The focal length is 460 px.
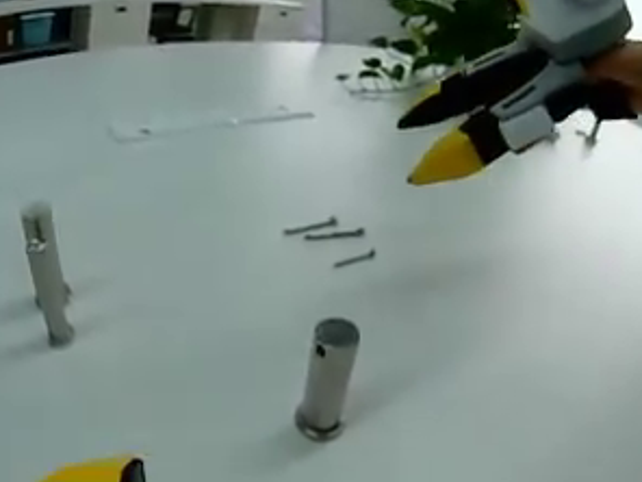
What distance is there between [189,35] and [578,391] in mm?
4337

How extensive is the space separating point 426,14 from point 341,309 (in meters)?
0.746

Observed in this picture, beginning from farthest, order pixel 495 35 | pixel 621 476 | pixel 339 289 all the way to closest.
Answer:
pixel 495 35, pixel 339 289, pixel 621 476

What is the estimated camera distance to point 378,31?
150.9 centimetres

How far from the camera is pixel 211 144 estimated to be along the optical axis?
515 mm

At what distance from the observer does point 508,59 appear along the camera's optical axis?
0.294 meters

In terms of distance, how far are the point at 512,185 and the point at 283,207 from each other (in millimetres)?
336

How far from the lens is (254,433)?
21.7 cm

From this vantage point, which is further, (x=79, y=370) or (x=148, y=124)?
(x=148, y=124)

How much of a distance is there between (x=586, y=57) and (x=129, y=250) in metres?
0.344

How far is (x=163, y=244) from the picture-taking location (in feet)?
1.115

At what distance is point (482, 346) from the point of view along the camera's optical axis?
0.295 m

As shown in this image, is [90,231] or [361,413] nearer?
[361,413]

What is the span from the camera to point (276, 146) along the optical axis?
541 millimetres

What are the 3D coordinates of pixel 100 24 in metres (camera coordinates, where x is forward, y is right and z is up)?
(2.413, -1.412, 1.332)

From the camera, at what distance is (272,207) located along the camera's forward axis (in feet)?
1.355

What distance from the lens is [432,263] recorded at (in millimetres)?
375

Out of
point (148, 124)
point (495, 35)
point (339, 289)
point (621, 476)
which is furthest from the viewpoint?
point (495, 35)

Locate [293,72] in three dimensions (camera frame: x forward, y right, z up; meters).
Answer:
(0.916, -0.064, 0.348)

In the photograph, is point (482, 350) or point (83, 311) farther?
point (482, 350)

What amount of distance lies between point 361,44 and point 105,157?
123.9cm

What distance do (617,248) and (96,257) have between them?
1.795 ft

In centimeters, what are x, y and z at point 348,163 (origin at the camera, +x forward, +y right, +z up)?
(52.7, 3.0, 8.9)
